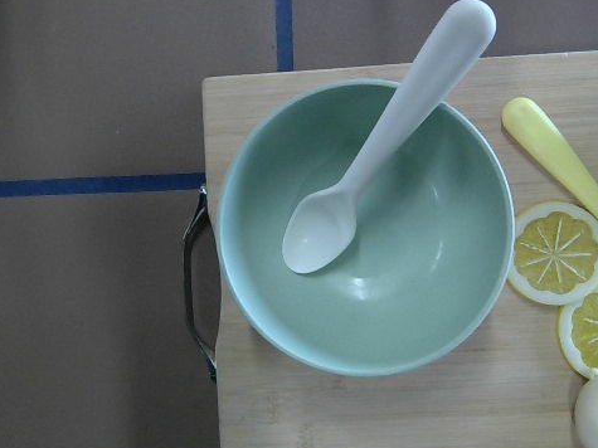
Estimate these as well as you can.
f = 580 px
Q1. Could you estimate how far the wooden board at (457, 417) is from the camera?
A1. 13.1 inches

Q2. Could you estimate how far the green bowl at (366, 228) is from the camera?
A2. 12.5 inches

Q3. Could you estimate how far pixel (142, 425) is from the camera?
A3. 14.4 inches

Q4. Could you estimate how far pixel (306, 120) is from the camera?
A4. 11.1 inches

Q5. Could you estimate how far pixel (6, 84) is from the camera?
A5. 14.6 inches

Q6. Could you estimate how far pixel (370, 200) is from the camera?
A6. 12.5 inches

